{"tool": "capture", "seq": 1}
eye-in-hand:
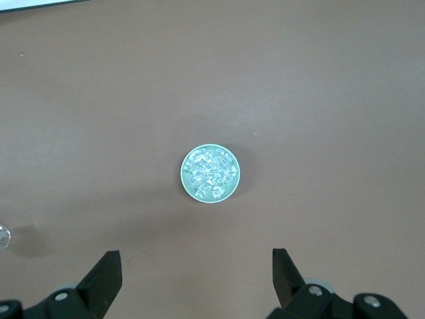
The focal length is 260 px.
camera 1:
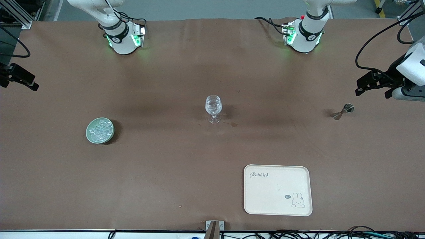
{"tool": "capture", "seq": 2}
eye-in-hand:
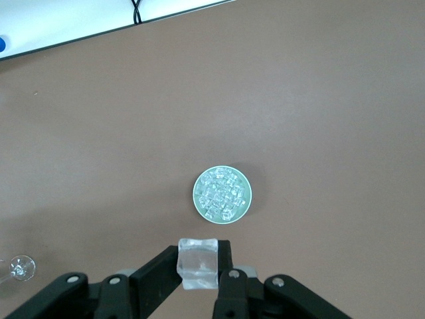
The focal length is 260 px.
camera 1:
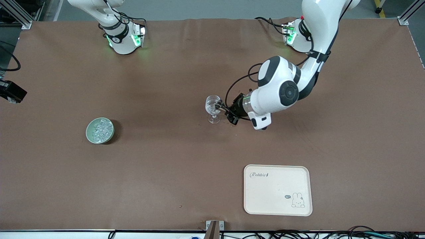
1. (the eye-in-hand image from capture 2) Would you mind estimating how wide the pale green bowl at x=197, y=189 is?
around 136mm
